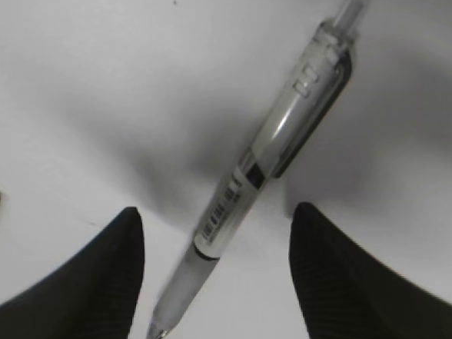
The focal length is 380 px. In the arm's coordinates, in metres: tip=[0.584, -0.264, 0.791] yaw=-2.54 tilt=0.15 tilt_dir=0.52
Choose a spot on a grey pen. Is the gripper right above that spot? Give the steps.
Grey pen: pixel (258, 170)
Spot straight below the gripper: (220, 222)
Offset right in the image ≈ 0.012 m
Offset up in the image ≈ 0.020 m
Image right, in the arm's axes = (cos(yaw), sin(yaw)) = (cos(-2.54), sin(-2.54)) = (-0.824, -0.566)
Image up, in the arm's axes = (-sin(yaw), cos(yaw)) = (0.566, -0.824)
Move = offset right × image right + offset up × image up = 0.012 × (-0.824, -0.566) + 0.020 × (0.566, -0.824) = (0.001, -0.023) m
New position = tip + move = (0.584, -0.264) + (0.001, -0.023) = (0.585, -0.287) m
Distance to move = √(0.001² + (-0.023)²) = 0.023 m
Lined up (within 0.02 m)? 0.023 ≥ 0.02, so no
